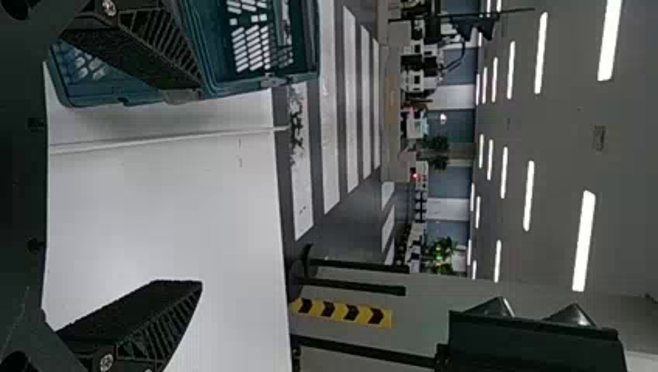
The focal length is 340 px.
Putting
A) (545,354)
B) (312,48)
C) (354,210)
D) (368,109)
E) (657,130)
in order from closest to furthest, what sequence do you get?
1. (312,48)
2. (545,354)
3. (657,130)
4. (354,210)
5. (368,109)

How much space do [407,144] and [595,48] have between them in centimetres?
616.3

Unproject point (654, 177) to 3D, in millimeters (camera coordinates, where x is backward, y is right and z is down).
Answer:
(-2583, 2514, -54)

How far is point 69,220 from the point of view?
0.328 meters

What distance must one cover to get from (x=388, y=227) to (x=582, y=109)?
4.879 meters

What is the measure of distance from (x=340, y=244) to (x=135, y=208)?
12.258 feet

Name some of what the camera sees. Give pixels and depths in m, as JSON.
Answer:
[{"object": "basket", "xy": [306, 47], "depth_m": 0.513}]

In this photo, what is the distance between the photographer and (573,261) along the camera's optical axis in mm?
3975

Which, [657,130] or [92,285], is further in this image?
[657,130]

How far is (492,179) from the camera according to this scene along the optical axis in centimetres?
959.4

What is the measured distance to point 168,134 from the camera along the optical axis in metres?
0.449

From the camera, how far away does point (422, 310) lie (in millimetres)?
2617

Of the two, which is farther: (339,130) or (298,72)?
(339,130)

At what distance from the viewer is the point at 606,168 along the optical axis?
329.8 cm

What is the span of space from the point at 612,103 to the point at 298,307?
11.548 ft

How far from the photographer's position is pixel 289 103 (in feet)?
8.409

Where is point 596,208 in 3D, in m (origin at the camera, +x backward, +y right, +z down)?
(-3.453, 2.771, 0.250)

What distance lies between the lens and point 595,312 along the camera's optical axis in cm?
249.0
